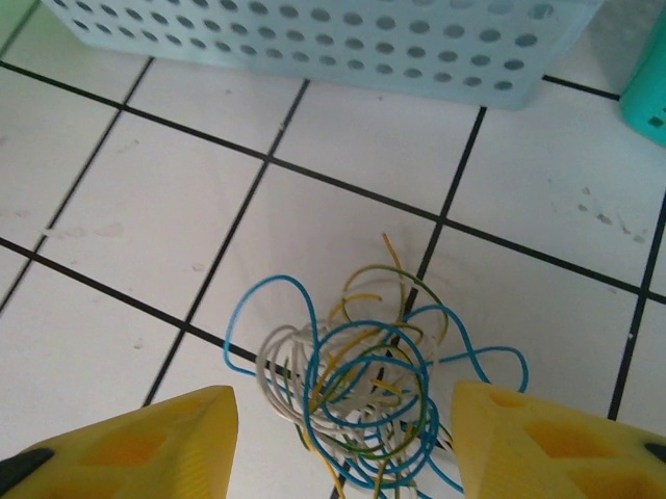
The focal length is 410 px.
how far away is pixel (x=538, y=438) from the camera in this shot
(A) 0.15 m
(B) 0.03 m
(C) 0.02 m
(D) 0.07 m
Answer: D
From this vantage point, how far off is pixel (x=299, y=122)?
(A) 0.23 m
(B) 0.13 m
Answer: A
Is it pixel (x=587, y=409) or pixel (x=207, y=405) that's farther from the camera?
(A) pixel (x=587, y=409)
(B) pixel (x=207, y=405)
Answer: A
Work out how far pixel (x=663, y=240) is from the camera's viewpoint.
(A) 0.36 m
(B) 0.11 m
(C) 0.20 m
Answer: C
